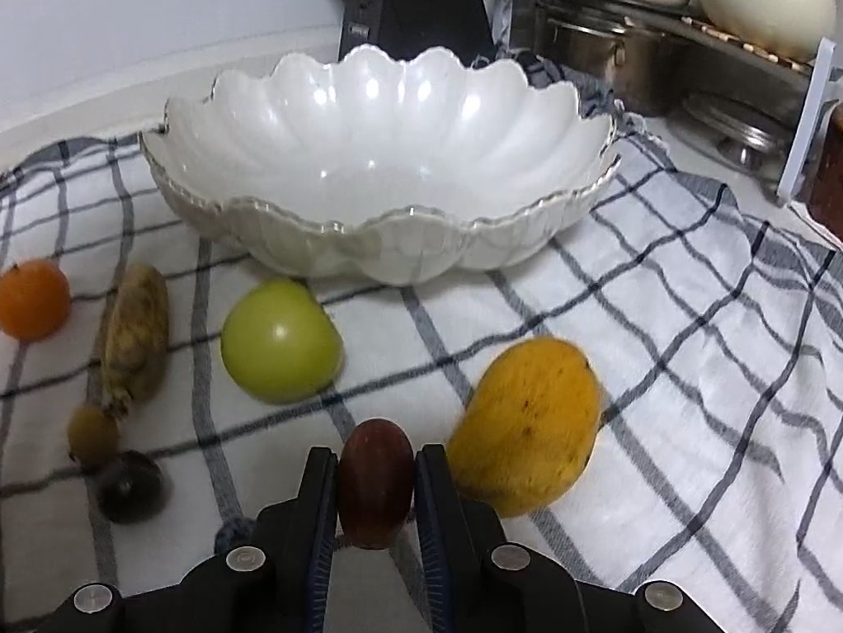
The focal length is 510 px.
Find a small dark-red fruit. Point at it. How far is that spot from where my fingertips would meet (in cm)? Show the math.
Where the fingertips would meet: at (378, 467), depth ~ 12.9 cm
Small dark-red fruit: at (378, 479), depth ~ 11.4 cm
Forward = object depth - fingertip depth = 11.4 - 12.9 = -1.5 cm
Right of the fingertips ~ 0.0 cm
Down from the fingertips ~ -0.2 cm
Straight-line distance = sqrt(forward**2 + right**2 + down**2) = sqrt((-1.5)**2 + 0.0**2 + (-0.2)**2) = 1.5 cm
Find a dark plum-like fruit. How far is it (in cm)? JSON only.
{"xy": [133, 485], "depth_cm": 15.9}
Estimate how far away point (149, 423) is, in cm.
20.2
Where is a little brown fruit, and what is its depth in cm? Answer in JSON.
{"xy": [93, 432], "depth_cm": 17.9}
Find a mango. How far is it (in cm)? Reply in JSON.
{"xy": [525, 428], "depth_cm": 16.2}
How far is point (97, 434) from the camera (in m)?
0.179
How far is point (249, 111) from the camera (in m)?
0.358
